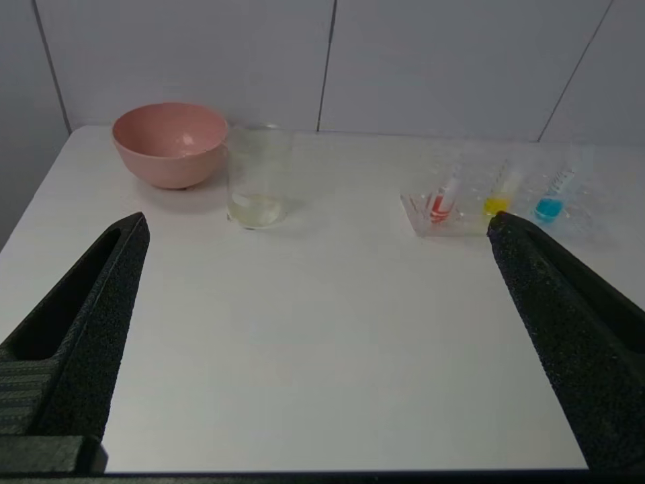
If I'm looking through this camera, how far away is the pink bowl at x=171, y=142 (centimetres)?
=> Roughly 60 centimetres.
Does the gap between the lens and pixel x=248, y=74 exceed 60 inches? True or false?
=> false
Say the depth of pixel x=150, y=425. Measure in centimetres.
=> About 34 centimetres from the camera.
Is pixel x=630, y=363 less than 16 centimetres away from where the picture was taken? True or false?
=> true
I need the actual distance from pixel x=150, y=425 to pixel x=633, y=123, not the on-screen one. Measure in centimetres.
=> It's about 89 centimetres.
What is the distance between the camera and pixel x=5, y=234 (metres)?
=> Around 0.81 metres.
